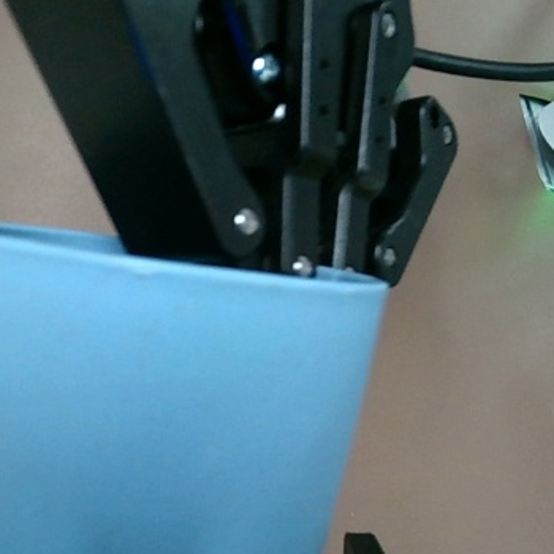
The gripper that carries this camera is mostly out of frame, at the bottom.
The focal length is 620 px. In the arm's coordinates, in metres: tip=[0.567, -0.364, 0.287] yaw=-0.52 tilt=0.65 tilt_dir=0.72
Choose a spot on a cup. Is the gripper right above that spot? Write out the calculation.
Cup: at (141, 462)
Where the gripper would land: (170, 544)
Error right in the picture ≈ -0.018 m
Error up in the picture ≈ -0.001 m
Picture right, in the arm's axes = (cos(yaw), sin(yaw)) = (cos(-0.52), sin(-0.52)) = (0.868, -0.497)
Picture up, in the arm's axes = (-sin(yaw), cos(yaw)) = (0.497, 0.868)
Move = error right * picture right + error up * picture up = -0.018 * (0.868, -0.497) + (-0.001) * (0.497, 0.868) = (-0.016, 0.008) m
Target = tip + move = (0.567, -0.364) + (-0.016, 0.008) = (0.551, -0.356) m
Length of the move = sqrt((-0.016)^2 + 0.008^2) = 0.018 m
Lined up (within 0.02 m)? 0.018 < 0.02, so yes
